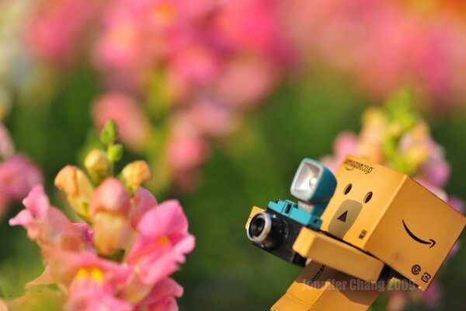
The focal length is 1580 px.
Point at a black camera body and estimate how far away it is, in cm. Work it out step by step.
Location: (276, 235)
Edges: (254, 215), (305, 262)
Span in the image = √((305 − 254)² + (262 − 215)²) = 69 px
Actual span ≈ 2.0 cm
Distance = focal length × actual span ÷ span in the image = 1580 × 2.0 ÷ 69 = 45.8 cm
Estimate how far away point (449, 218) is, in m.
0.47
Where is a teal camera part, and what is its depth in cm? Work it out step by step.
Location: (297, 213)
Edges: (269, 202), (321, 223)
Span in the image = √((321 − 269)² + (223 − 202)²) = 56 px
Actual span ≈ 1.6 cm
Distance = focal length × actual span ÷ span in the image = 1580 × 1.6 ÷ 56 = 45.1 cm
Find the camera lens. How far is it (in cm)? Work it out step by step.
Location: (266, 229)
Edges: (249, 223), (284, 236)
Span in the image = √((284 − 249)² + (236 − 223)²) = 37 px
Actual span ≈ 1.1 cm
Distance = focal length × actual span ÷ span in the image = 1580 × 1.1 ÷ 37 = 47.0 cm
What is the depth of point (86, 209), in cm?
44.3
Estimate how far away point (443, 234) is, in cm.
47.3
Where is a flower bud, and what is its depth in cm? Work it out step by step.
Location: (110, 216)
Edges: (110, 177), (110, 254)
Span in the image = 254 − 177 = 77 px
Actual span ≈ 2.1 cm
Distance = focal length × actual span ÷ span in the image = 1580 × 2.1 ÷ 77 = 43.1 cm
